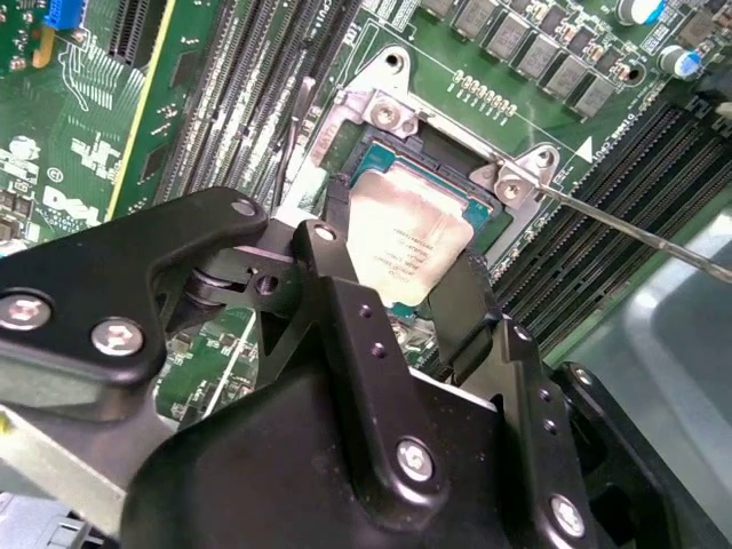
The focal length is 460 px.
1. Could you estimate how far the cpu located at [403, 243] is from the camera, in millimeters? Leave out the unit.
152
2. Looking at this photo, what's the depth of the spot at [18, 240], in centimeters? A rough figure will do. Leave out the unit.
17
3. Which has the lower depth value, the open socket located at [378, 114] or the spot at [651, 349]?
open socket located at [378, 114]
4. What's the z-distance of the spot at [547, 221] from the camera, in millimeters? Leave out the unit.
155
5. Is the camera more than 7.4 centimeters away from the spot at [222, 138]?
yes
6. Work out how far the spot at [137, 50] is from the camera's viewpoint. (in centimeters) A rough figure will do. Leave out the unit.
12
